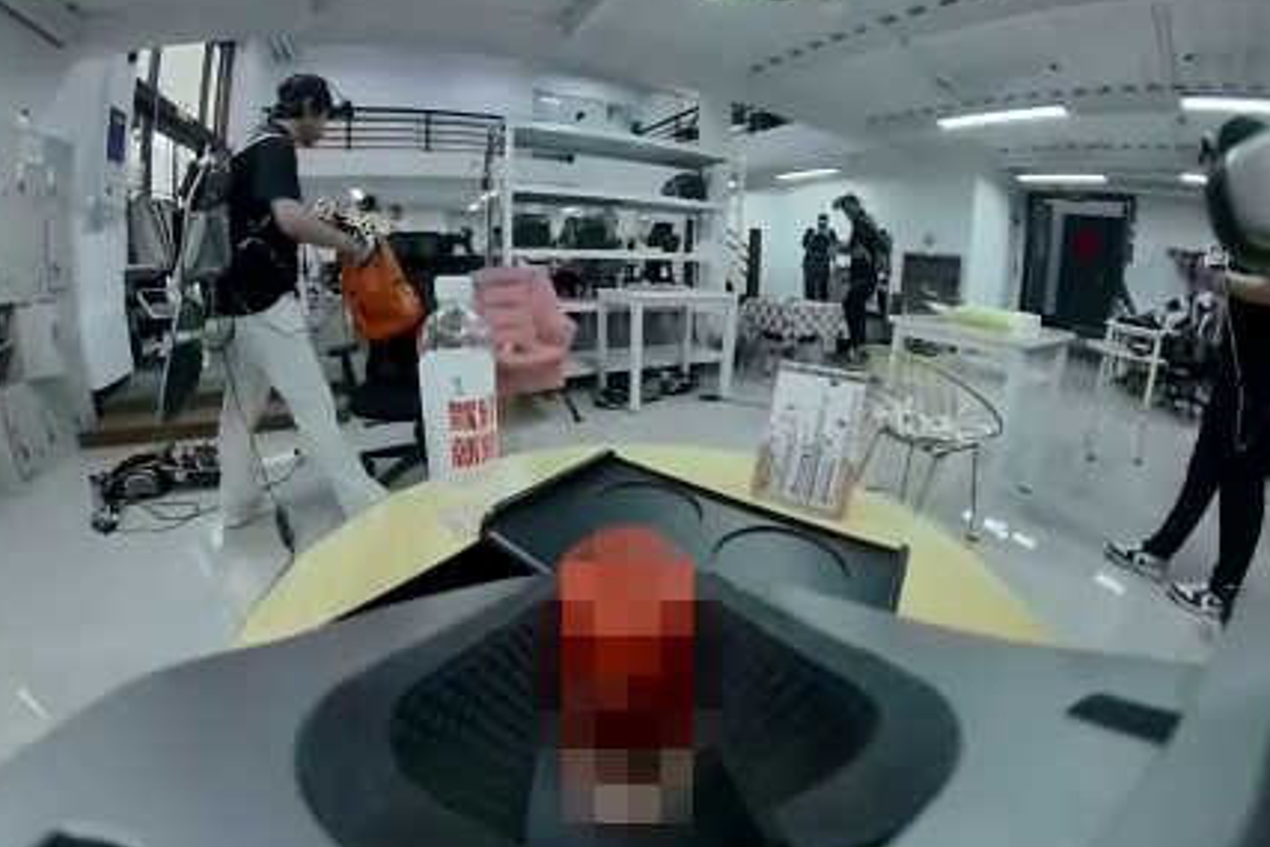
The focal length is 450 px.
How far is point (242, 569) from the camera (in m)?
1.180
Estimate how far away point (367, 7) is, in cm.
243.1
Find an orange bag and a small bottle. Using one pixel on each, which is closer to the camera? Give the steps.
Orange bag: pixel (379, 295), depth ≈ 161.4 cm
Small bottle: pixel (459, 349), depth ≈ 35.3 cm
Comparison: 35.3 < 161.4
Closer to the camera: small bottle
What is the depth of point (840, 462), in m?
0.424
